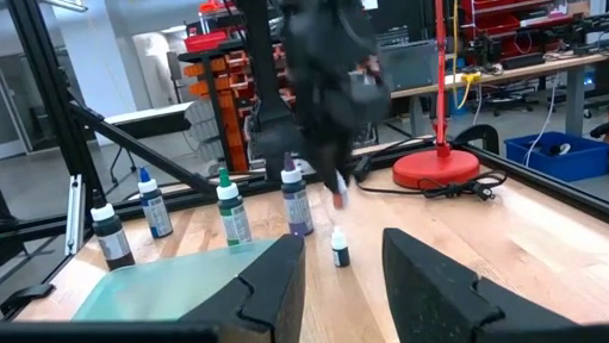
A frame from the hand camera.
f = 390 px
Q1. Range to the spot at pixel (x=368, y=324)? Answer in mm.
A1. 346 mm

Q2. How much distance separates the camera from the spot at pixel (x=510, y=17)? Answer in mm.
A2. 3504 mm

Q3. Guess how far the spot at pixel (x=161, y=226) is from the lens. Answer in mm.
A3. 634 mm

Q4. Camera-to-spot at pixel (x=314, y=91) range? Answer in mm.
A4. 410 mm

Q5. Quick one: depth of the spot at pixel (x=39, y=193)? Answer in mm.
A5. 3135 mm

